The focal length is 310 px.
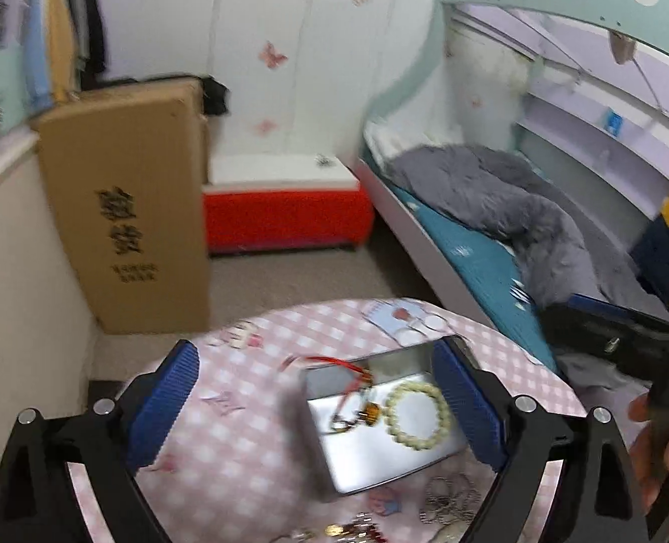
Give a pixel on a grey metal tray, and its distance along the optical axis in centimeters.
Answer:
[321,459], 17.2 centimeters

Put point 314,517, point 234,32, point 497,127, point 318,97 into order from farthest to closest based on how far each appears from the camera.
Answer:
point 497,127 > point 318,97 > point 234,32 > point 314,517

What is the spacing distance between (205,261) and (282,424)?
793 mm

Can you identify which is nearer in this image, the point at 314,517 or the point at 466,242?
the point at 314,517

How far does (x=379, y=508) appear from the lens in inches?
7.50

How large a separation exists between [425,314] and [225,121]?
130.4 cm

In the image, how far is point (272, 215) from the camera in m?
1.260

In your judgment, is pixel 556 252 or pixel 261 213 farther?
pixel 261 213

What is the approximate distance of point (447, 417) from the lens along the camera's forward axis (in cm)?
25.5

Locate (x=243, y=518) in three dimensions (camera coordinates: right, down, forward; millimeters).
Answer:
(-63, 184, 168)

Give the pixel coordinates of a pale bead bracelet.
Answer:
[417,415]

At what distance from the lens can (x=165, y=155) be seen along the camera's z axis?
2.066ft

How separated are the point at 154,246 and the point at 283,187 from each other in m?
0.611

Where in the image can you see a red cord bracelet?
[353,391]

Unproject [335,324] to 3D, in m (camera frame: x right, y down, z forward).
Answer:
(0.001, 0.056, 0.323)

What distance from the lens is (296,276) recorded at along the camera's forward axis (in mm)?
1385

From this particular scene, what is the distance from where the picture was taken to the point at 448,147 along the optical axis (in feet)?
4.531

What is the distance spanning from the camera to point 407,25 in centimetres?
113.3

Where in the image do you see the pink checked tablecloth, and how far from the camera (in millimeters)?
[233,449], 208 millimeters

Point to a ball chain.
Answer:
(449,499)

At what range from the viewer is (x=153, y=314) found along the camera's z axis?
0.952 metres

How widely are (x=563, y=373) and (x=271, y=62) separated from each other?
1.562 metres
